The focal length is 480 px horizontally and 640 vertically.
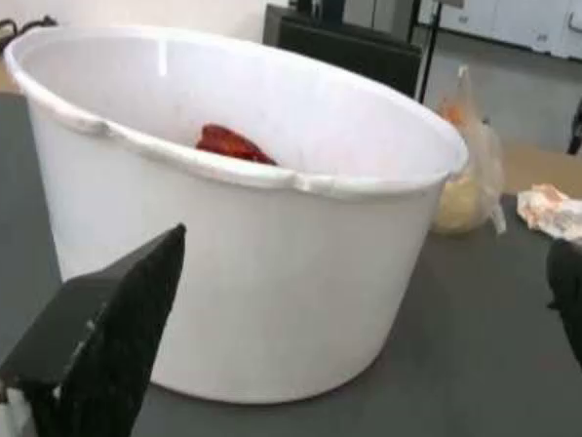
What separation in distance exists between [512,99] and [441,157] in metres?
3.129

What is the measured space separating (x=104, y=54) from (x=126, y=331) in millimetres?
224

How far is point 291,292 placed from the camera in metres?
0.175

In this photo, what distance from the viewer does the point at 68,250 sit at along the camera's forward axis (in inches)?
7.90

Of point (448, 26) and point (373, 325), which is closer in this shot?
point (373, 325)

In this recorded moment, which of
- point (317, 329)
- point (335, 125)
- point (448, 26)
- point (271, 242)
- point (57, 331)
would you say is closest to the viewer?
point (57, 331)

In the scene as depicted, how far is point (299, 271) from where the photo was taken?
171 mm

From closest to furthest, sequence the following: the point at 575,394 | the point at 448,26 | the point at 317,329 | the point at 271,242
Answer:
the point at 271,242
the point at 317,329
the point at 575,394
the point at 448,26

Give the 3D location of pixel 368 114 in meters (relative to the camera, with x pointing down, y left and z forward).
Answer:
(-0.051, -0.052, 0.314)

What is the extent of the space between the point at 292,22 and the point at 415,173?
355 millimetres

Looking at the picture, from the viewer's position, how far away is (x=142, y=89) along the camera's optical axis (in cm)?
31.0

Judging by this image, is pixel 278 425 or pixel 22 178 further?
pixel 22 178

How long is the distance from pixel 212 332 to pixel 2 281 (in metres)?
0.130

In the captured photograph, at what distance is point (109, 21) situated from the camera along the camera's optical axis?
0.737 m

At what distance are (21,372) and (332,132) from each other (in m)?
0.265

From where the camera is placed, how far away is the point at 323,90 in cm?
33.3

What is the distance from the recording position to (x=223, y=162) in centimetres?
14.9

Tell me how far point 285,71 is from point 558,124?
129.78 inches

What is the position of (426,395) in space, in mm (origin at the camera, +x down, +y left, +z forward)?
(68, -70, 234)

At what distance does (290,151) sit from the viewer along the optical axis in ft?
1.112

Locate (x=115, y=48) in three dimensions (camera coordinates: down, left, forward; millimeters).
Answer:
(-76, 105, 298)

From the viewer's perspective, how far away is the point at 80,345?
0.083m

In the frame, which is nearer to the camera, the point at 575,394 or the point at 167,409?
the point at 167,409
